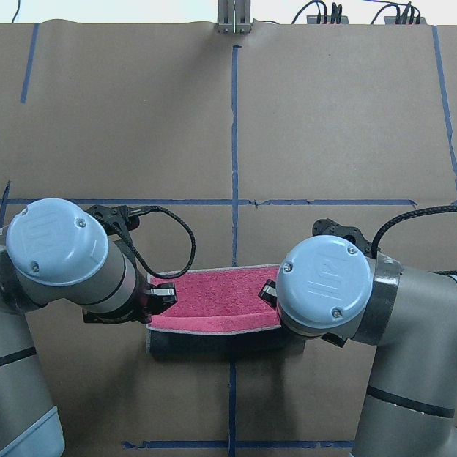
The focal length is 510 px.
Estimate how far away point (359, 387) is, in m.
0.79
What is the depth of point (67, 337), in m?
0.81
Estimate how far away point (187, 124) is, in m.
0.95
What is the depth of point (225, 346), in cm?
78.9
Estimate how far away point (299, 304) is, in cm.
41.7
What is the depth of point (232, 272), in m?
0.85
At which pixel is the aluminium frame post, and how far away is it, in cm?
(233, 16), 98.9 cm
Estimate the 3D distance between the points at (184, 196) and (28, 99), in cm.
37.0
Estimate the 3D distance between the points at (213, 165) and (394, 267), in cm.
54.6
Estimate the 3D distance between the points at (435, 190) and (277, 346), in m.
0.40
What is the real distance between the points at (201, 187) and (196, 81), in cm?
23.3
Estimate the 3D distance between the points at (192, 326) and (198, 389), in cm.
10.1
